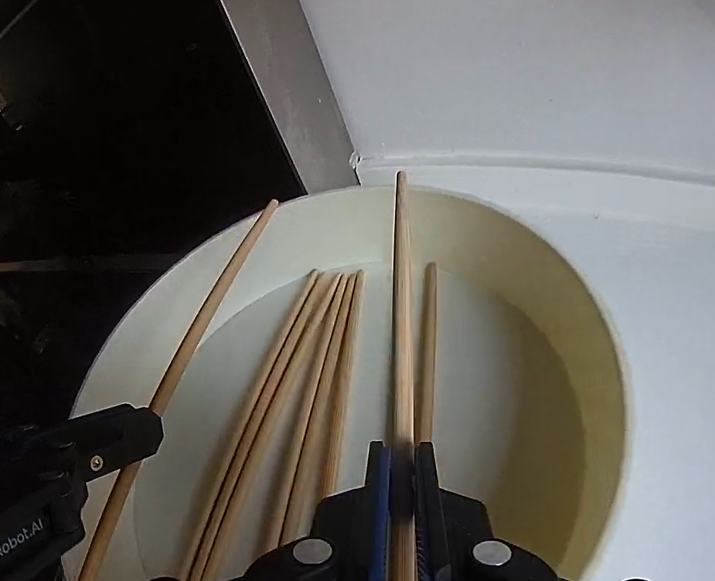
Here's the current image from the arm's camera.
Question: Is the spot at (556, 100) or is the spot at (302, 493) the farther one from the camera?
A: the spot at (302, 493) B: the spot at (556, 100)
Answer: B: the spot at (556, 100)

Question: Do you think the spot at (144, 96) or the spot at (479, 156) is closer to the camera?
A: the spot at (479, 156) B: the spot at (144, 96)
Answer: B: the spot at (144, 96)

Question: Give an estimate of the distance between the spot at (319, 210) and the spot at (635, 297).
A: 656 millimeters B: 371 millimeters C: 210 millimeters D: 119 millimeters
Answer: C: 210 millimeters

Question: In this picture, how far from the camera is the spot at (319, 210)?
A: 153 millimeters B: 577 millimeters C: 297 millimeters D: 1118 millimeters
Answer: C: 297 millimeters

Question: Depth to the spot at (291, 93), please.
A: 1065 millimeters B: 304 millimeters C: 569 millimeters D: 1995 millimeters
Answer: B: 304 millimeters

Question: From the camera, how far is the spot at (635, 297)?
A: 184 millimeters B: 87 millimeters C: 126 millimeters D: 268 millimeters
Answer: D: 268 millimeters

